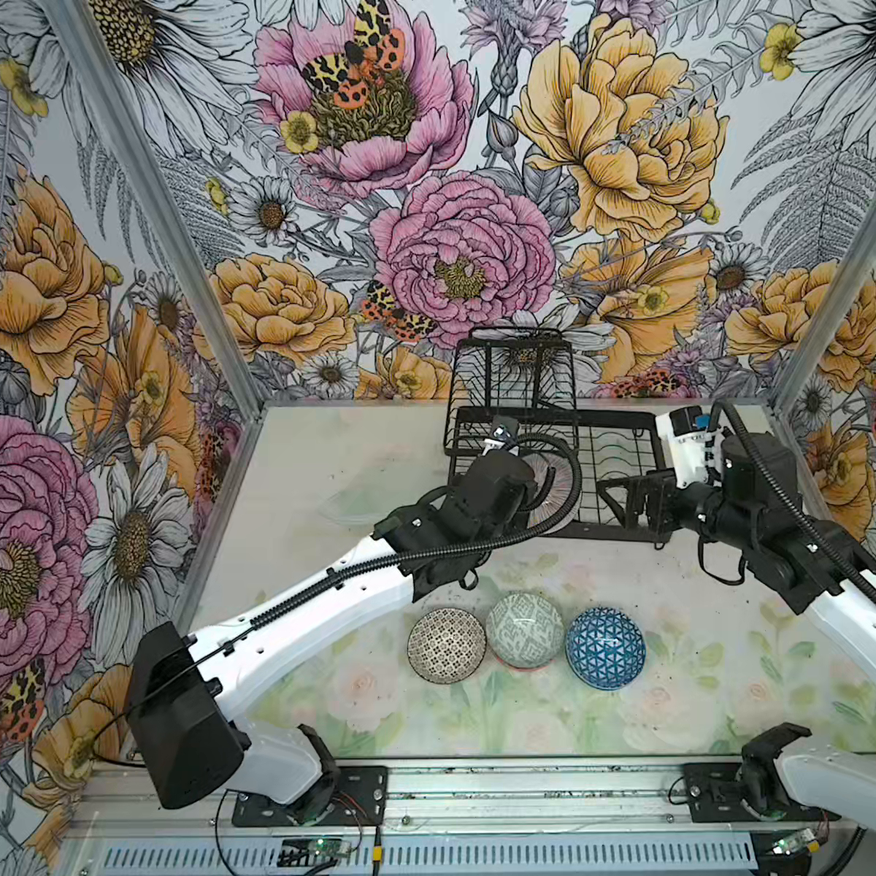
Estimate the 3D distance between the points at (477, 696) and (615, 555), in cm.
34.2
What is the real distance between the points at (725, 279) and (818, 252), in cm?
16.2
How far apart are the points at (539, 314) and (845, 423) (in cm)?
62.9
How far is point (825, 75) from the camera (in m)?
0.802
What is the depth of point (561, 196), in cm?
93.3
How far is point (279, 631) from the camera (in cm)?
44.9
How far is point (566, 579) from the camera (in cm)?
96.7
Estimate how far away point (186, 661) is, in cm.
42.2
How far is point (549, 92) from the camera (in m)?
0.818
